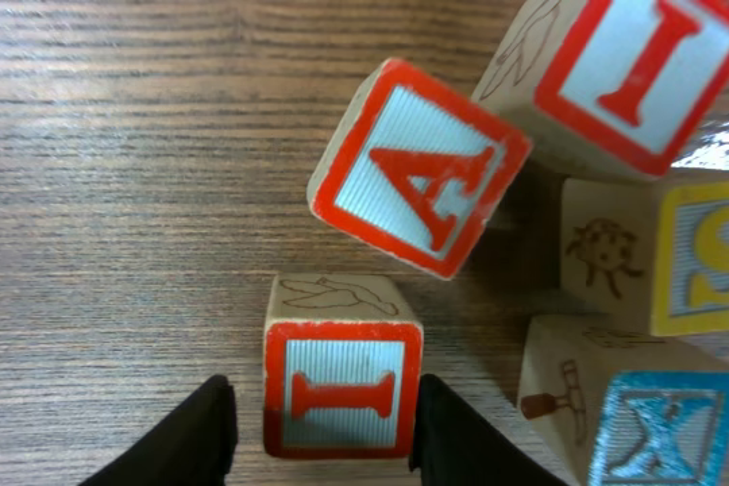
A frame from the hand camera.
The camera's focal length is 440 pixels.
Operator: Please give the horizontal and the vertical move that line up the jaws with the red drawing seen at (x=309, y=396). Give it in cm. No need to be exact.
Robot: Left 0 cm and up 1 cm.
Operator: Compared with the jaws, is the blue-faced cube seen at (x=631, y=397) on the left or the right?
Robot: Right.
